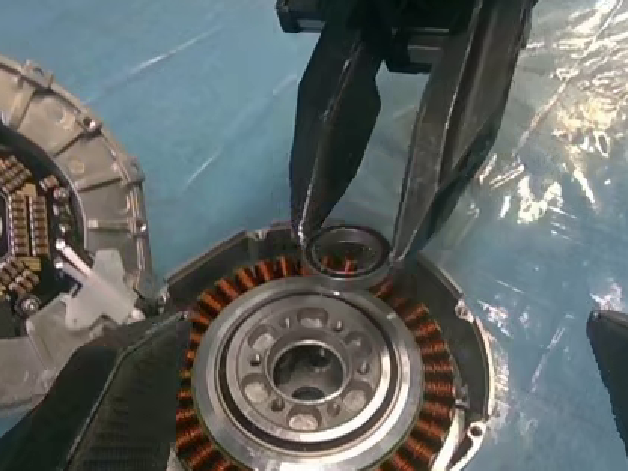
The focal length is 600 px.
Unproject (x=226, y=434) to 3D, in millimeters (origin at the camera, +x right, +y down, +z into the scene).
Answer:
(-21, 48, 138)

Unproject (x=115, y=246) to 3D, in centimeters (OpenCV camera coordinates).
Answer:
(-5.1, 0.3, 15.2)

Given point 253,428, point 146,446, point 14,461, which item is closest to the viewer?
point 14,461

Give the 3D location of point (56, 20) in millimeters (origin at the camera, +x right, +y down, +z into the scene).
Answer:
(-129, -108, 301)

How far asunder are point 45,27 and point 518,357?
0.879 feet

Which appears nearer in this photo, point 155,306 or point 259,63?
point 155,306

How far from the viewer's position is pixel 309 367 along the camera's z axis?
15.4 cm

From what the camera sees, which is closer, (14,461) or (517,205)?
(14,461)

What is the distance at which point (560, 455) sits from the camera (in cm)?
16.3

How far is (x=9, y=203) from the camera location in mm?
142

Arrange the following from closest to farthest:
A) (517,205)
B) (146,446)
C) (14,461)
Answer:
(14,461) < (146,446) < (517,205)

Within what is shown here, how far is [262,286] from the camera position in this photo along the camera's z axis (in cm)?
16.5

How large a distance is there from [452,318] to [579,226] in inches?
3.63

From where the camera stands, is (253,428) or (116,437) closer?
(116,437)

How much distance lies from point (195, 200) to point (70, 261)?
84 mm

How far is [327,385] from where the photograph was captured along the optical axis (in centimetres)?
15.0

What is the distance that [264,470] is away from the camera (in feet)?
0.43

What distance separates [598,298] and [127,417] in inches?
6.76

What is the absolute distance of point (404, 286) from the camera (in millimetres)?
163

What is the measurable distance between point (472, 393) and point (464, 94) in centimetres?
7.2

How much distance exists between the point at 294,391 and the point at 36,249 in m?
0.07

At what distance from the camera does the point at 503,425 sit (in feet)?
0.55

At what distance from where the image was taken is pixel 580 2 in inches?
12.43
